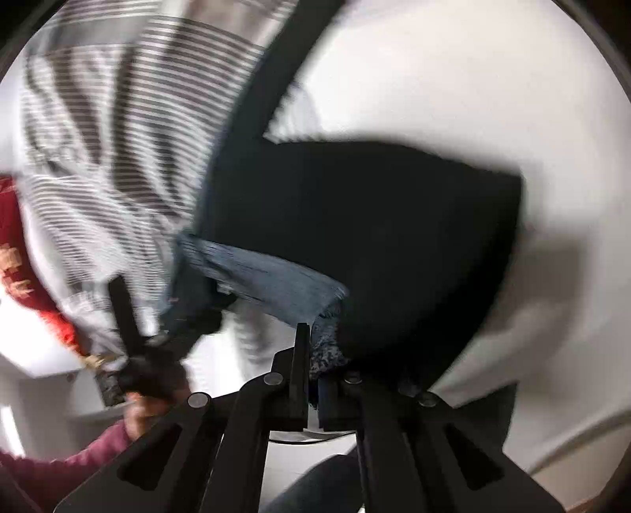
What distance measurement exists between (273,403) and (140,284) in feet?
2.32

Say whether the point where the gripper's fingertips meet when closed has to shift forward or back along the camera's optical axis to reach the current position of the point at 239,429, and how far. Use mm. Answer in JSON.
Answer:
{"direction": "back", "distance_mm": 72}

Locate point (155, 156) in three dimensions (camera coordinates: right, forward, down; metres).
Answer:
(-0.287, 0.349, -0.209)

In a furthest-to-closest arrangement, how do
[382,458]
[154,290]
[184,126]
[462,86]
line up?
[154,290], [184,126], [462,86], [382,458]

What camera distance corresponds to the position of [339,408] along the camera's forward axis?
7.1 centimetres

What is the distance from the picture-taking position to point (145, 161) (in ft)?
1.16

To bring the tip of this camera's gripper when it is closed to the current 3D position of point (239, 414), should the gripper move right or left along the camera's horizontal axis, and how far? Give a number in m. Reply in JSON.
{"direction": "left", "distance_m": 0.023}

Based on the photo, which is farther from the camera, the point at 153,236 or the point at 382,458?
the point at 153,236

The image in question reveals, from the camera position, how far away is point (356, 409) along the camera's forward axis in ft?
0.23

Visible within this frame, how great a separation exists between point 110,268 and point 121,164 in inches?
12.77

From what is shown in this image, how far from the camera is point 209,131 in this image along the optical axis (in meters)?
0.33

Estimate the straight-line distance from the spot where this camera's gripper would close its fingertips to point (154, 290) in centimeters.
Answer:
68.5

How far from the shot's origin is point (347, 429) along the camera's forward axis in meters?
0.07

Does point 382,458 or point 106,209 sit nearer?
point 382,458

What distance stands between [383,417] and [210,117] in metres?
0.44

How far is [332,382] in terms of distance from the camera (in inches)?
3.27

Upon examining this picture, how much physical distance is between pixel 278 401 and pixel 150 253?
59.9 cm

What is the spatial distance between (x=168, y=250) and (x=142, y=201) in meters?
0.16

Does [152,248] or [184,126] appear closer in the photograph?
[184,126]

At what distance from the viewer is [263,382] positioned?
0.08 metres

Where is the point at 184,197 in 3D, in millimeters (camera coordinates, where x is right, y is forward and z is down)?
(-241, 408, -137)

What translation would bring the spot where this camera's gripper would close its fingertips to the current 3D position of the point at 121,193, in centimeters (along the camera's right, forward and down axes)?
(-40.3, 25.3, -19.5)

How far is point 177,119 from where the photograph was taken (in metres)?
0.32

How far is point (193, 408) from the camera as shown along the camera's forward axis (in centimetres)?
6.2

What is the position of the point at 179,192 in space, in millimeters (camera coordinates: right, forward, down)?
(-249, 400, -145)

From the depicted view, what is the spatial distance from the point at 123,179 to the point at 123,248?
7.68 inches

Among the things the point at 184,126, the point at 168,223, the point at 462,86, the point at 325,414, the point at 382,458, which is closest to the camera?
the point at 382,458
